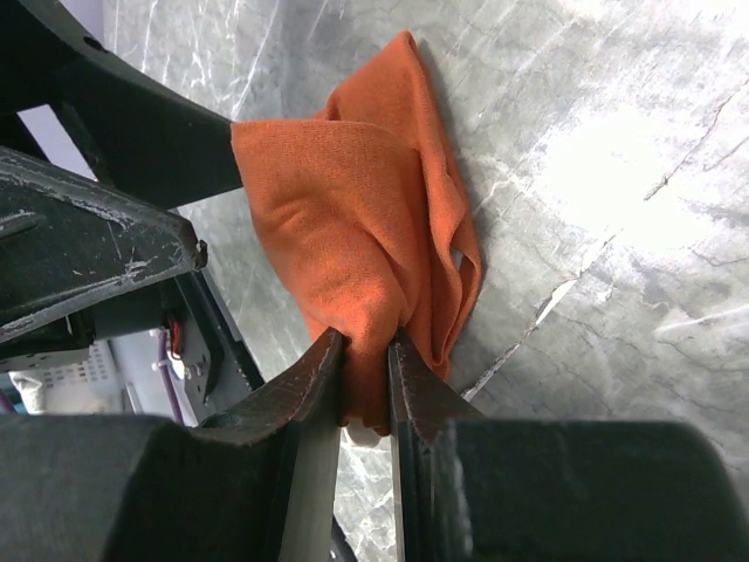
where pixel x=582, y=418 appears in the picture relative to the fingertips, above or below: below
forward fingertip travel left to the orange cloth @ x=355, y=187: 1.7 cm
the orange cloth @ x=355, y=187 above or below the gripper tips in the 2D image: above
